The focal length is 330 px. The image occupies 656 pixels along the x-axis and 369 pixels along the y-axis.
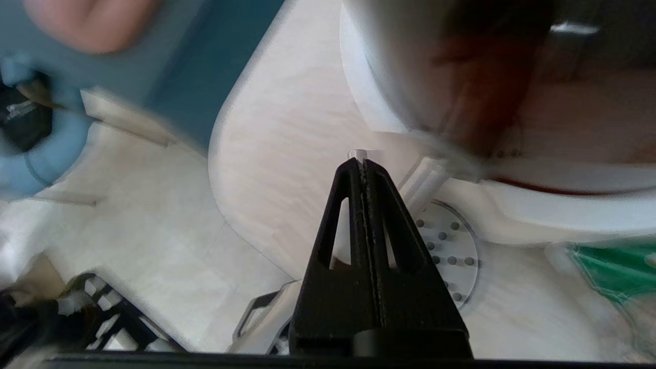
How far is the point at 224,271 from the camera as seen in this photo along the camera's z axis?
1.413 meters

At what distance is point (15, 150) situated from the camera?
128.9cm

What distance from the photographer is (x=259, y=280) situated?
52.54 inches

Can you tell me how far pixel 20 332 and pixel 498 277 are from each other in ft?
2.224

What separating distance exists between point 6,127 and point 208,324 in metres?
1.143

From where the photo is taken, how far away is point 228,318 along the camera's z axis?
1360mm

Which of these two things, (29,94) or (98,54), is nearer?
(98,54)

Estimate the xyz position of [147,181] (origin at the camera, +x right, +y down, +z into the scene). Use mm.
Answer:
(-959, -32, 1713)

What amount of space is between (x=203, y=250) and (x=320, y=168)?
1244mm

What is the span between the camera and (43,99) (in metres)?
1.308

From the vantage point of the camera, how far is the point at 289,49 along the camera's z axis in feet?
1.541

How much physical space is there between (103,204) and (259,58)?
5.893ft

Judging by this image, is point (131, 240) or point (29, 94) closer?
point (29, 94)

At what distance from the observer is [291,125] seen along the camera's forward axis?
17.46 inches

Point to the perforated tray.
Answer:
(453, 256)

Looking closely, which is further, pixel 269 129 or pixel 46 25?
pixel 46 25

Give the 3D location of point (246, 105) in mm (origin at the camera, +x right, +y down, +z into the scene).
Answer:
(-122, -120, 478)

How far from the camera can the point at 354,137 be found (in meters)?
0.405
